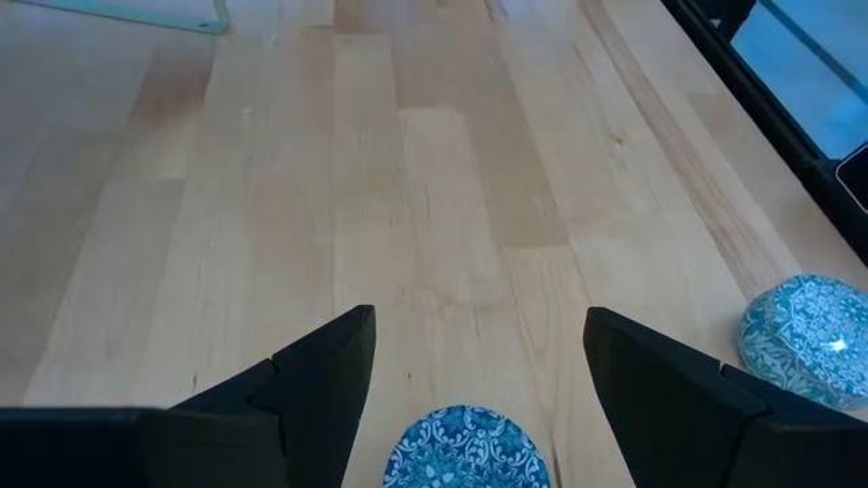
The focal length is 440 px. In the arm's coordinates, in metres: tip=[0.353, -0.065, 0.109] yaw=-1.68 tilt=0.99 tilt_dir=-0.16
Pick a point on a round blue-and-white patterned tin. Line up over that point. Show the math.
Round blue-and-white patterned tin: at (468, 448)
Going straight down, the gripper lands at: (450, 416)
Offset right in the image ≈ 0.006 m
Offset up in the image ≈ -0.011 m
Image right, in the arm's axes = (cos(yaw), sin(yaw)) = (cos(-1.68), sin(-1.68)) = (-0.109, -0.994)
Image up, in the arm's axes = (-sin(yaw), cos(yaw)) = (0.994, -0.109)
Move = offset right × image right + offset up × image up = 0.006 × (-0.109, -0.994) + (-0.011) × (0.994, -0.109) = (-0.012, -0.005) m
Target = tip + move = (0.353, -0.065) + (-0.012, -0.005) = (0.341, -0.070) m
Distance to move = √((-0.012)² + (-0.005)²) = 0.013 m
Already lined up (within 0.02 m)? 0.013 < 0.02, so yes
